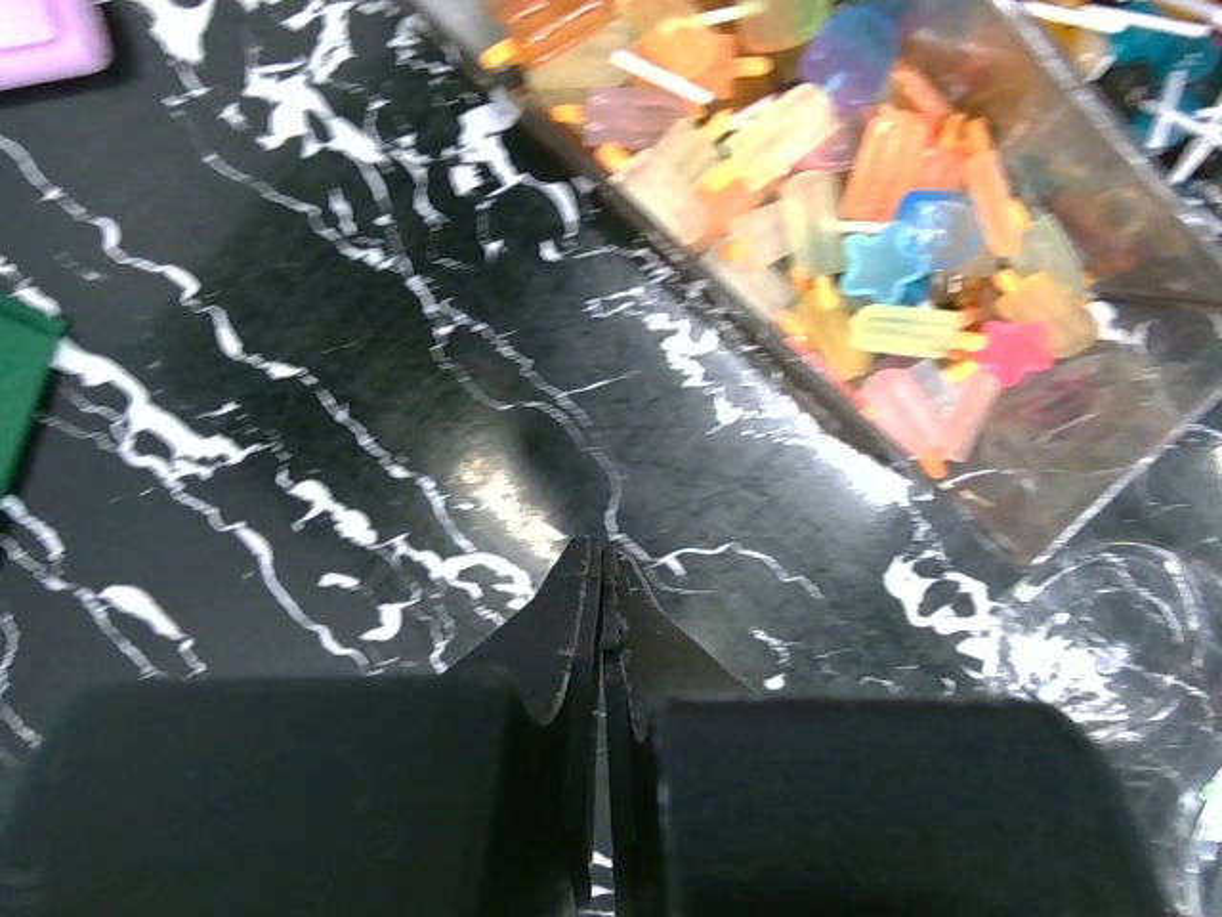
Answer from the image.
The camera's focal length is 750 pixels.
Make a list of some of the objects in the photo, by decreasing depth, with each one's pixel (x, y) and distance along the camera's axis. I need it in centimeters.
- colorful plastic popsicle: [896, 402], 21.3 cm
- colorful plastic popsicle: [978, 392], 21.0 cm
- green plastic object: [29, 339], 20.9 cm
- pink star: [1012, 350], 20.8 cm
- colorful plastic popsicle: [825, 318], 20.7 cm
- colorful plastic popsicle: [1035, 298], 20.4 cm
- colorful plastic popsicle: [917, 333], 20.4 cm
- colorful plastic popsicle: [1045, 245], 20.0 cm
- colorful plastic popsicle: [760, 237], 19.8 cm
- blue star: [881, 268], 19.6 cm
- colorful plastic popsicle: [808, 203], 19.6 cm
- colorful plastic popsicle: [946, 230], 19.4 cm
- colorful plastic popsicle: [988, 186], 19.3 cm
- colorful plastic popsicle: [886, 169], 19.2 cm
- colorful plastic popsicle: [566, 77], 18.9 cm
- colorful plastic popsicle: [797, 121], 18.7 cm
- colorful plastic popsicle: [854, 54], 18.3 cm

